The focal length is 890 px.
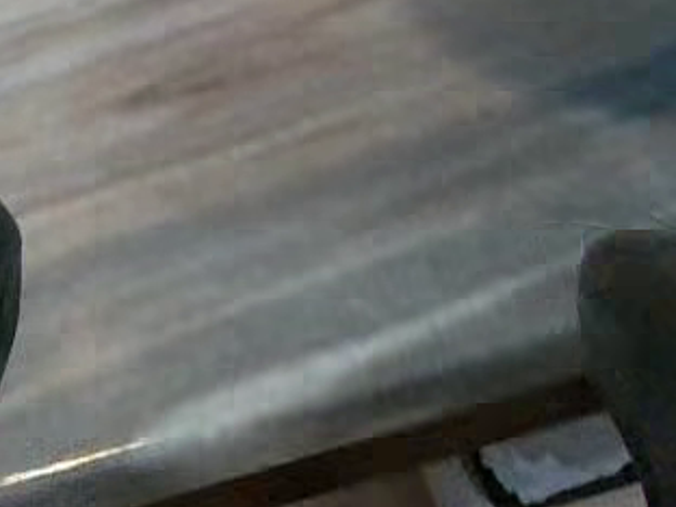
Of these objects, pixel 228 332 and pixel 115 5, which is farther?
pixel 115 5

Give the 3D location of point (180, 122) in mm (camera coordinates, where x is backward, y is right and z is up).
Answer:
(-233, -42, 35)

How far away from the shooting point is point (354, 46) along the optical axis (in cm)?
25.4

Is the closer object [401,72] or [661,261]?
[661,261]

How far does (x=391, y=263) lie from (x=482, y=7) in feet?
0.360

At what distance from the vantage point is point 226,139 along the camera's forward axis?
22.6cm

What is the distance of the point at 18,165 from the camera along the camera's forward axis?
227 mm

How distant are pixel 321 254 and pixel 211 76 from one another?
8.4 cm

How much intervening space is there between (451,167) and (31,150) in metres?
0.112

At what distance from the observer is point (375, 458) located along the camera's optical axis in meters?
0.174

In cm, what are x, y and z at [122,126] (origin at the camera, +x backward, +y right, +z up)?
(-23.6, -5.9, 3.5)

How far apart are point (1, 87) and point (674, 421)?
229 mm

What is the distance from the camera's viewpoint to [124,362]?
0.565ft

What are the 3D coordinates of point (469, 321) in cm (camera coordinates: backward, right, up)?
(-17.3, 2.4, -1.3)

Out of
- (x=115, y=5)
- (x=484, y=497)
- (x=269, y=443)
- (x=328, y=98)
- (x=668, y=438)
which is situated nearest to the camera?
(x=668, y=438)

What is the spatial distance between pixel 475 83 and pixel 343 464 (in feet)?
0.358

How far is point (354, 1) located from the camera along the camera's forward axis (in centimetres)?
27.5

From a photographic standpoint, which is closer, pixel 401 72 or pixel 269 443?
pixel 269 443

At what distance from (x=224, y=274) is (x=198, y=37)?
0.357 ft

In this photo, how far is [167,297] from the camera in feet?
0.606

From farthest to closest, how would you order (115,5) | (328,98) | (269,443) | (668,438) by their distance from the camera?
(115,5) > (328,98) > (269,443) > (668,438)

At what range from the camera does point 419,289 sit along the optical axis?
0.591 ft

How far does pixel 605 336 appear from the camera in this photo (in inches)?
3.93
